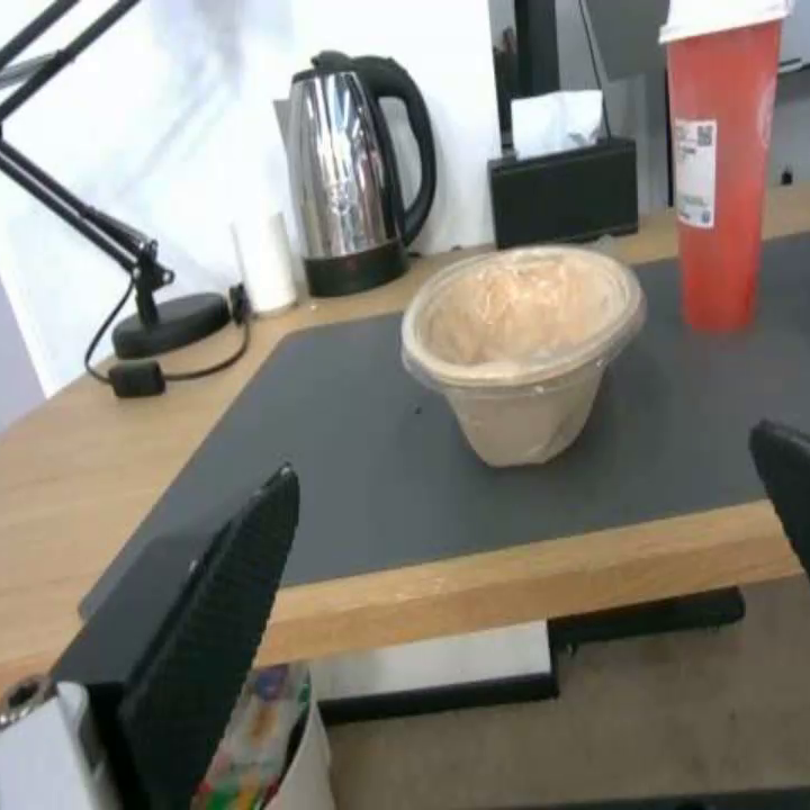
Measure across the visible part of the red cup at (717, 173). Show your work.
True size ≈ 6.3 cm
Endpoints: (675, 169), (763, 178)
Size in the image = √((763 − 675)² + (178 − 169)²) = 88 px
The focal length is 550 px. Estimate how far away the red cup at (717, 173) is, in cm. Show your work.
Depth = focal length × true size / size in the image = 550 × 6.3 / 88 = 39.4 cm
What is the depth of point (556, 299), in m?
0.43
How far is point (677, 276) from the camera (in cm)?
58.9
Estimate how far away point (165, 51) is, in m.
0.83
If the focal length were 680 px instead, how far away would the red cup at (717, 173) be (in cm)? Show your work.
Depth = focal length × true size / size in the image = 680 × 6.3 / 88 = 48.7 cm
